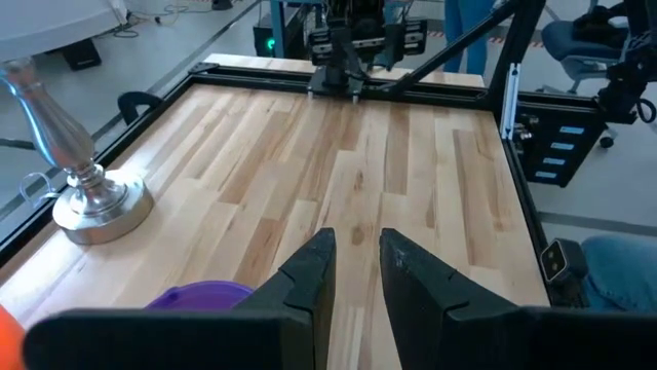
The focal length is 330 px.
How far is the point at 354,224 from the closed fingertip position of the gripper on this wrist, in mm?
403

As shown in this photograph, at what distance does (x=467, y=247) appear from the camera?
479 millimetres

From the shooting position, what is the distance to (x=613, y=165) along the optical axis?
198.8 centimetres

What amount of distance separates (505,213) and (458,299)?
0.53 metres

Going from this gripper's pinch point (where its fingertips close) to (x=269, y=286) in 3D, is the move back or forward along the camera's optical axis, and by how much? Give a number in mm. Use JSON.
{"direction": "back", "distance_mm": 42}

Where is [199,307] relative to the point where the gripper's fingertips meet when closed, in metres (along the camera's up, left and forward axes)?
(-0.093, 0.132, 0.199)

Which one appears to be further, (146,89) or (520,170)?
(146,89)

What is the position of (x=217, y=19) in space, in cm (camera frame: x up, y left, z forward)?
(201.1, 135.3, 394.0)

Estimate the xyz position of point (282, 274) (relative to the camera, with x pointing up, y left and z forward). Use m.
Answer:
(-0.019, 0.010, 0.072)

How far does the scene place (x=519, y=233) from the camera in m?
0.50

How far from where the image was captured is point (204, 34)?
3.58 m

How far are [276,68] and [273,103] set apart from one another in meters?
0.18

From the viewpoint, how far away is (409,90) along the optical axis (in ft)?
2.56

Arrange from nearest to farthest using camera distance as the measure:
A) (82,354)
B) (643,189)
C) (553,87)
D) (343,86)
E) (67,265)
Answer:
(82,354)
(67,265)
(343,86)
(643,189)
(553,87)

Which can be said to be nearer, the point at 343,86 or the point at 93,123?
the point at 343,86

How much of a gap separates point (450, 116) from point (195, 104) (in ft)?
1.91

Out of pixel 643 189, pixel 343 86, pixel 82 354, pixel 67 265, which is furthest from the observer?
pixel 643 189

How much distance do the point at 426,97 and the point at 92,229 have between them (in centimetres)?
68.4

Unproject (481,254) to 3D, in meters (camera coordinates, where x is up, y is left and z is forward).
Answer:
(-0.094, -0.214, 0.468)

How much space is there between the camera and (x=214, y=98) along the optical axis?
79.5 cm

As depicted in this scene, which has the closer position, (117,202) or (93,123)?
(117,202)

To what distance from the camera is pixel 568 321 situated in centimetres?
3.5

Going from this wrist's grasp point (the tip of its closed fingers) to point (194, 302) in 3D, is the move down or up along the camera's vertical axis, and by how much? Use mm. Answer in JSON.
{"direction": "down", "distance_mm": 88}

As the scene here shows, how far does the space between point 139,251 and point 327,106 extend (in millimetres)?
483

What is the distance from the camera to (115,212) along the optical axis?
482mm

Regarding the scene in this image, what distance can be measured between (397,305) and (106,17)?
1.259 feet

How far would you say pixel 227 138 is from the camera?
675 millimetres
